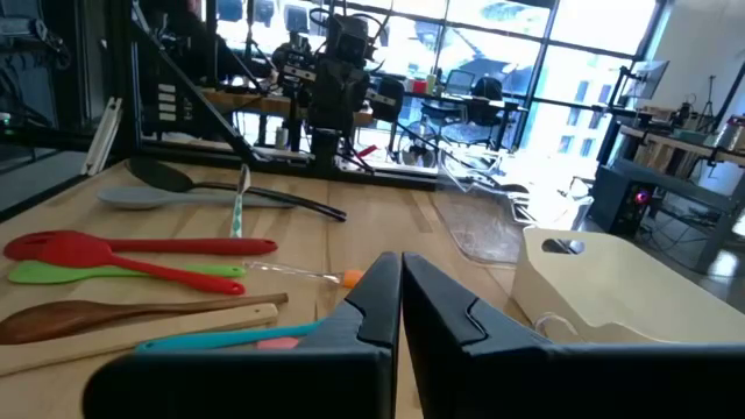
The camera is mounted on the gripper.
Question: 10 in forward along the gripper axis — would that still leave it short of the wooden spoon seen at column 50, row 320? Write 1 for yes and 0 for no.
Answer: 0

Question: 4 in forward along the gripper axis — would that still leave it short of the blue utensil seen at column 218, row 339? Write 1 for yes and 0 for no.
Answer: 1

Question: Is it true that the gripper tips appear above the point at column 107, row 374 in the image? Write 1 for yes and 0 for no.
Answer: 1

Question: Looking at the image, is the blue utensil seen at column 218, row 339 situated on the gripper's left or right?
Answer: left

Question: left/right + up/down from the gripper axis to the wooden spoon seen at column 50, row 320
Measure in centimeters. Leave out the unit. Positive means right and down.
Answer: (-26.1, 13.1)

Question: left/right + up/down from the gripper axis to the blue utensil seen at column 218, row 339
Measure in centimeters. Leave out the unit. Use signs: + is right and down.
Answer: (-13.7, 15.7)

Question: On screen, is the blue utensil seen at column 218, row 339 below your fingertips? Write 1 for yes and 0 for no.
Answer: 1

